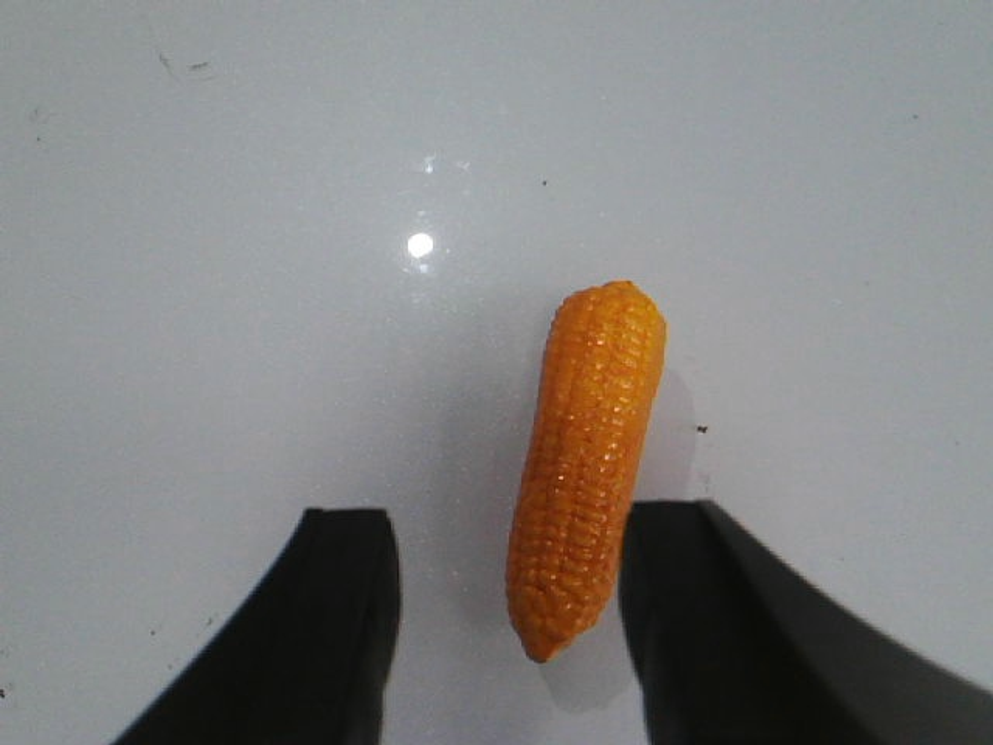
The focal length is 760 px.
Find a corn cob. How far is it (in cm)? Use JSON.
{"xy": [605, 349], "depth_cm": 26.8}
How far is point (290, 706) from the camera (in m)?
0.074
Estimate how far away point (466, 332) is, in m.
0.331
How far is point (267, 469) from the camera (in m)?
0.321
